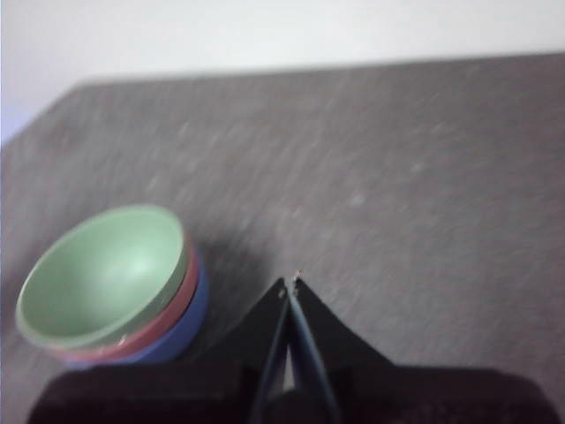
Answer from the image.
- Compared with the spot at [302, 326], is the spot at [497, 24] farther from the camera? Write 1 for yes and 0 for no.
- 1
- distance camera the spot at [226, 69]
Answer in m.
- About 0.823 m
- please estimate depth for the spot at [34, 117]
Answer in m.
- About 0.883 m
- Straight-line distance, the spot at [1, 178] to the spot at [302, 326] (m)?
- About 0.819 m
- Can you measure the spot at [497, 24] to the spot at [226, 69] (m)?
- About 0.496 m
